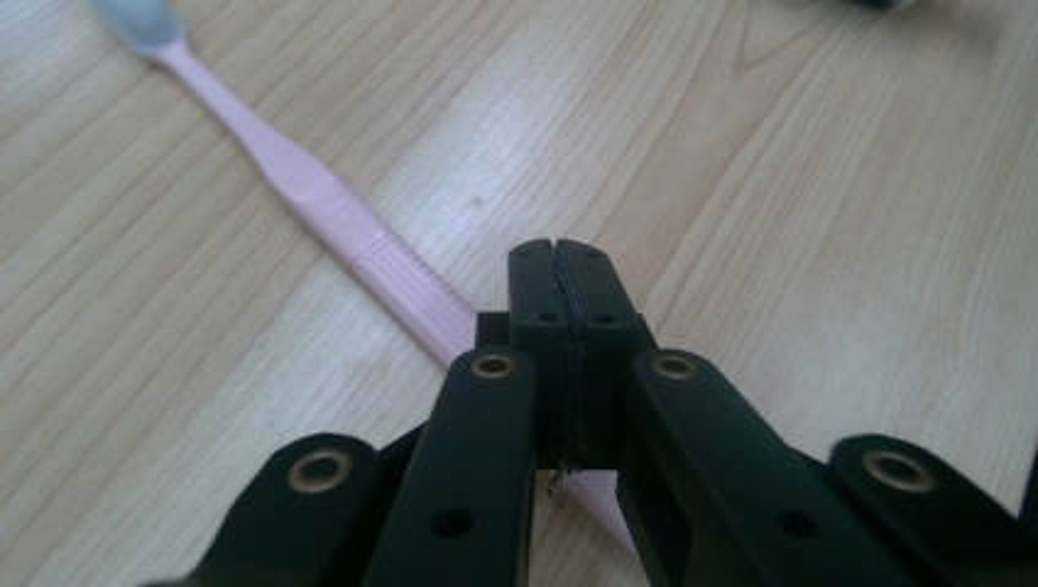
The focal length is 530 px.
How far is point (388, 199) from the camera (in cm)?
12.3
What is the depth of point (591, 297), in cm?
8.8
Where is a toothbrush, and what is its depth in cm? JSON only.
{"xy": [373, 250], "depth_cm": 11.9}
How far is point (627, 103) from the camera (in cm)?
13.8
